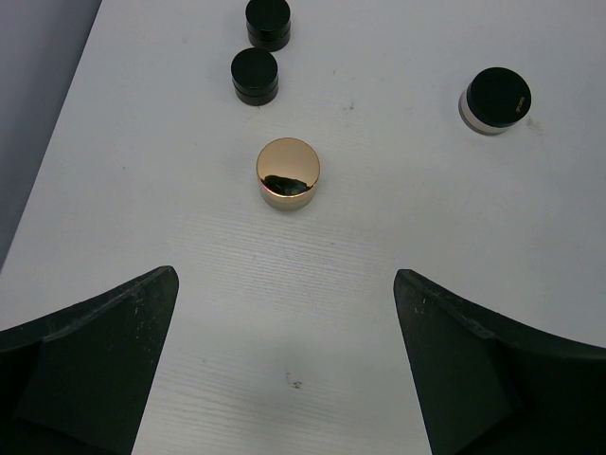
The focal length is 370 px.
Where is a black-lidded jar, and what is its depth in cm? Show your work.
Pixel: (268, 16)
Endpoints: (247, 26), (290, 26)
Span in pixels = 290 - 247 = 43 px
Real span: about 4.2 cm
Depth = focal length * real span / span in pixels = 370 * 4.2 / 43 = 36.1 cm
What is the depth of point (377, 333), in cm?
33.2
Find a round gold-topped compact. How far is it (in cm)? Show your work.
Pixel: (287, 163)
Endpoints: (288, 138), (288, 209)
Span in pixels = 209 - 138 = 71 px
Real span: about 6.3 cm
Depth = focal length * real span / span in pixels = 370 * 6.3 / 71 = 32.8 cm
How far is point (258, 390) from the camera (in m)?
0.318
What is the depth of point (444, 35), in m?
0.401
